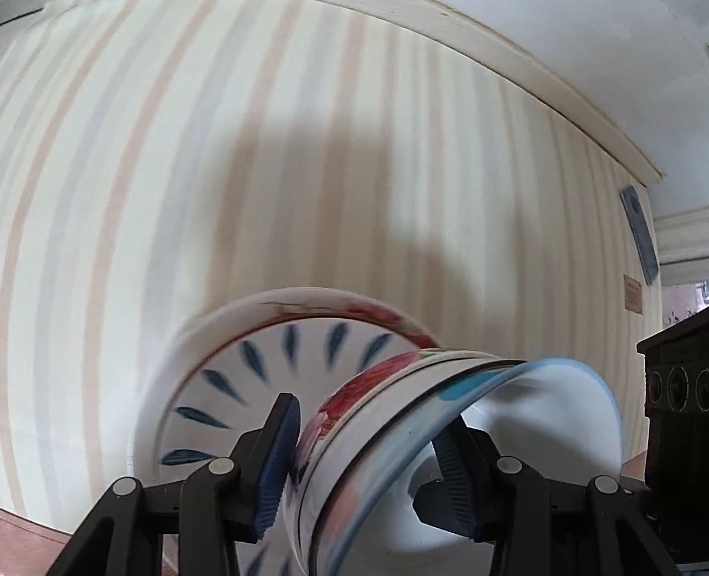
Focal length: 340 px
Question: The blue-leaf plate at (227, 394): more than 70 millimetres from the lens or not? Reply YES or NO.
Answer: YES.

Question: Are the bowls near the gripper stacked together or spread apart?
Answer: The bowls are stacked together, one inside another.

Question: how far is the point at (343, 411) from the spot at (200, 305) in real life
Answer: The straight-line distance between the spot at (200, 305) and the point at (343, 411) is 128 millimetres.

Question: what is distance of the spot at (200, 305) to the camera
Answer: By my estimate, the spot at (200, 305) is 184 millimetres from the camera.

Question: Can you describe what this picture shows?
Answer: Black gripper fingers are at a stack of patterned bowls, with a plate decorated with blue leaf shapes behind it and a pale striped surface beyond.

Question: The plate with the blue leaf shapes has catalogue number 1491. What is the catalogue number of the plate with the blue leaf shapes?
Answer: Its catalogue number is 1491.

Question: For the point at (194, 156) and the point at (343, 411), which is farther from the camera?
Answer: Between the point at (194, 156) and the point at (343, 411), the one lying at greater depth is the point at (194, 156).

